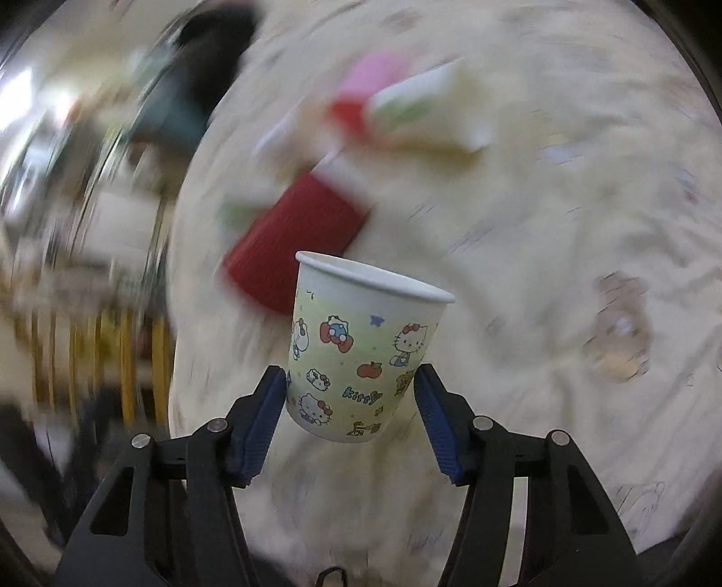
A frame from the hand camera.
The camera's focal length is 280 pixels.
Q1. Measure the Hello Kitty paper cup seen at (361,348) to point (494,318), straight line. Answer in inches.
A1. 4.7 inches.

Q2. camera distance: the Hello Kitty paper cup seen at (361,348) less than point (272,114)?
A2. Yes.

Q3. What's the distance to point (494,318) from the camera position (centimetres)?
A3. 16.3 centimetres.

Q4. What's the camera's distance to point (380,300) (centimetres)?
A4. 8.1 centimetres.

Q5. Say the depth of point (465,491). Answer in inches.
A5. 5.6 inches.

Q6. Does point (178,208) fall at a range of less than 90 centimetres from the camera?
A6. Yes.

